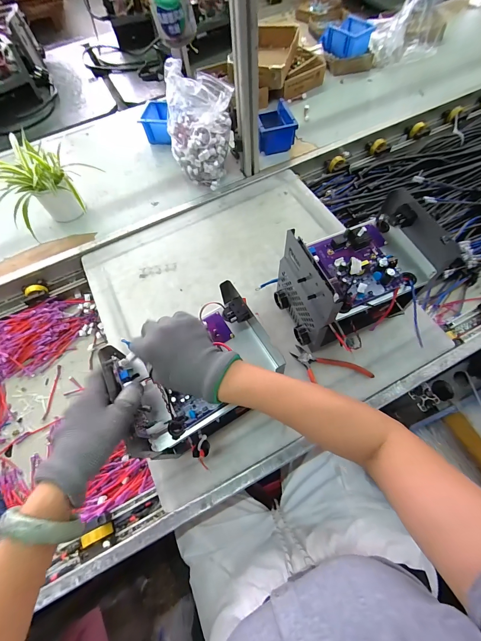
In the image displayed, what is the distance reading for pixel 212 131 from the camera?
686 millimetres

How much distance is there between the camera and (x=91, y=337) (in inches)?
27.36

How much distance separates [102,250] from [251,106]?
0.477m

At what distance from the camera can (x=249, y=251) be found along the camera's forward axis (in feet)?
2.172

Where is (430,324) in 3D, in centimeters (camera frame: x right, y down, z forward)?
(37.2, 0.8, 56.6)

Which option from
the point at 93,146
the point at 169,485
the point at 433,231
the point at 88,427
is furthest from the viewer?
the point at 93,146

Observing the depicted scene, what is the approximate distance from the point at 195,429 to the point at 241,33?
68.9cm

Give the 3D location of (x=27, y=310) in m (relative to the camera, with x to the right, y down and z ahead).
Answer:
(-0.516, -0.025, 0.698)

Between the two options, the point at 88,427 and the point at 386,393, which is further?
the point at 386,393

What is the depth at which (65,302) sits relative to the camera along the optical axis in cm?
72.4

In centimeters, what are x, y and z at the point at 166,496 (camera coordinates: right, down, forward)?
(-12.3, 29.3, 47.9)

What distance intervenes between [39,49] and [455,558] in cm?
174.5

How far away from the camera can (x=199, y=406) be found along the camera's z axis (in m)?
0.392

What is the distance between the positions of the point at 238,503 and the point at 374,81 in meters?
1.290

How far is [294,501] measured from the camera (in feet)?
1.751

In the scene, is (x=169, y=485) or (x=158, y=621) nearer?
(x=169, y=485)

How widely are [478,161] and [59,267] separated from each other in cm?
119.8

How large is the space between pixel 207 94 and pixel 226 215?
0.261 m

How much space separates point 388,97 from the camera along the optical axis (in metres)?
0.935

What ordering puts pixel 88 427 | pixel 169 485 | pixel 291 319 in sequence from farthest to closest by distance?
pixel 291 319
pixel 169 485
pixel 88 427

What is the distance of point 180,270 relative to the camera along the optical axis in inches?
26.37

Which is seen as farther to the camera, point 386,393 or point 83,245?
point 83,245

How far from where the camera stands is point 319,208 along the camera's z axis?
70.3 centimetres
